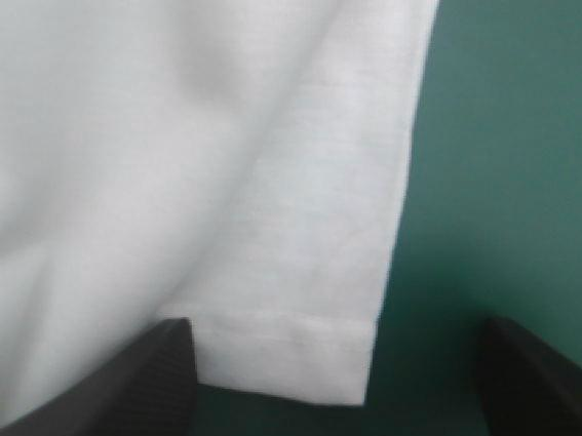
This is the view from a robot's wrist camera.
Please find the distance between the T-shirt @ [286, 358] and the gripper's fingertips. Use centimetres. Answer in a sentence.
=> The T-shirt @ [286, 358] is located 1.3 cm from the end effector's fingertips.
